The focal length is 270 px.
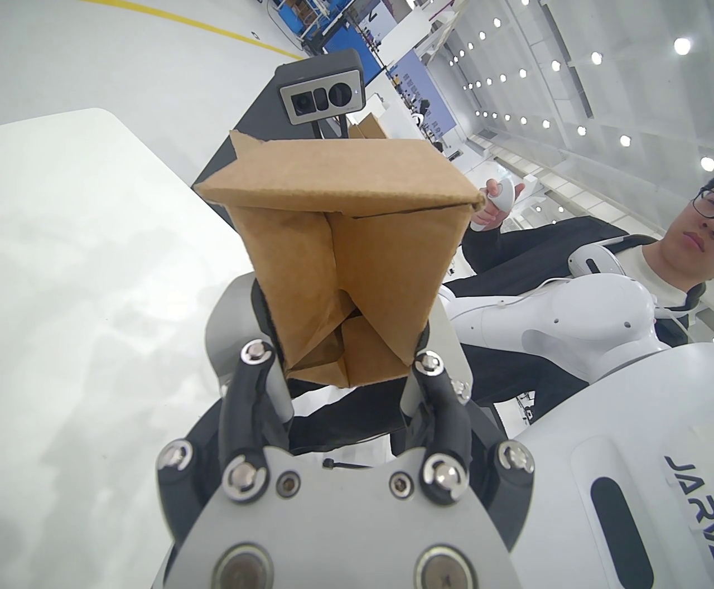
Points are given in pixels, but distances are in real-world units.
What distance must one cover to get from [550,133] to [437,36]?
10.316 ft

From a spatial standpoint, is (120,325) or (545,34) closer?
(120,325)

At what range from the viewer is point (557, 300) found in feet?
1.14

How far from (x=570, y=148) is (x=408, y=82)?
12.030 ft

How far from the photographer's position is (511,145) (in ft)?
19.73

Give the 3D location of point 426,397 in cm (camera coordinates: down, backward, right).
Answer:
(3.1, -8.3, 2.4)

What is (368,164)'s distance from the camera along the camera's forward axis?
86mm

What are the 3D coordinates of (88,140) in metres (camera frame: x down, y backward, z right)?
(-0.299, -0.462, -0.492)

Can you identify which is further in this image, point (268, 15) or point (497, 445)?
point (268, 15)

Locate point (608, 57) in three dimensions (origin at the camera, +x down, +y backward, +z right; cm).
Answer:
(-361.5, -341.9, 391.1)

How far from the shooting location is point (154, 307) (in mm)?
446

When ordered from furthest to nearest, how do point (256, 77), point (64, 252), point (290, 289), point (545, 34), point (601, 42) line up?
point (545, 34), point (601, 42), point (256, 77), point (64, 252), point (290, 289)

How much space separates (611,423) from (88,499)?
0.54 metres

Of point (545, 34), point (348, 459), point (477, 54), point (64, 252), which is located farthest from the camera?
point (477, 54)

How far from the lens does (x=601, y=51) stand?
346.6 centimetres

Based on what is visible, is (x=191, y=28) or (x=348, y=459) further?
(x=191, y=28)

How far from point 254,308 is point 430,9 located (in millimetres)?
7720

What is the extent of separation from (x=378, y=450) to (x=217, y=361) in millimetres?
1954

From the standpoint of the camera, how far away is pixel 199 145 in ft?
5.63

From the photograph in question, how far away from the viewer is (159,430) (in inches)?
14.73

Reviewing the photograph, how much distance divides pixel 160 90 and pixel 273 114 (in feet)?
4.46

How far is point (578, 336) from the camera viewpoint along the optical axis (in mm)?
310

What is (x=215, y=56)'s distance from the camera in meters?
2.35
